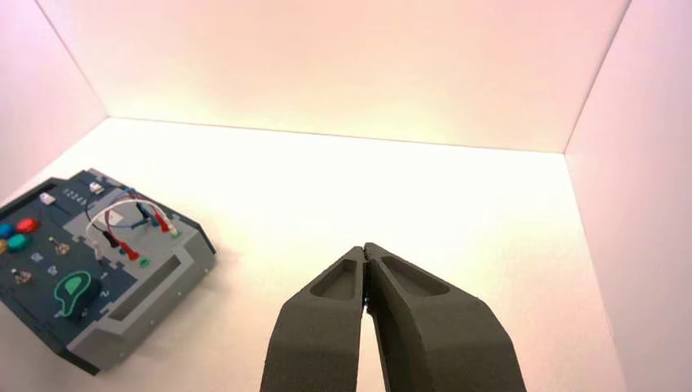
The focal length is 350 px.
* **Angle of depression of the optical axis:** 45 deg
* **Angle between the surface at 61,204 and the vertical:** 88 deg
